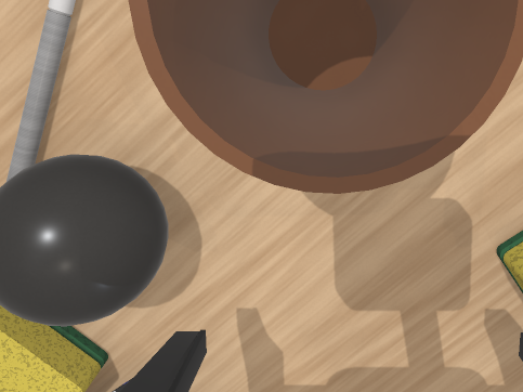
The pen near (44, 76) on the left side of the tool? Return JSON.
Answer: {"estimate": true}
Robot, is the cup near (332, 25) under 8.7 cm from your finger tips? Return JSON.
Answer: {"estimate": false}
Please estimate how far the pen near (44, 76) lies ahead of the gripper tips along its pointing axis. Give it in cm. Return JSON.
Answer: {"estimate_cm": 3.6}
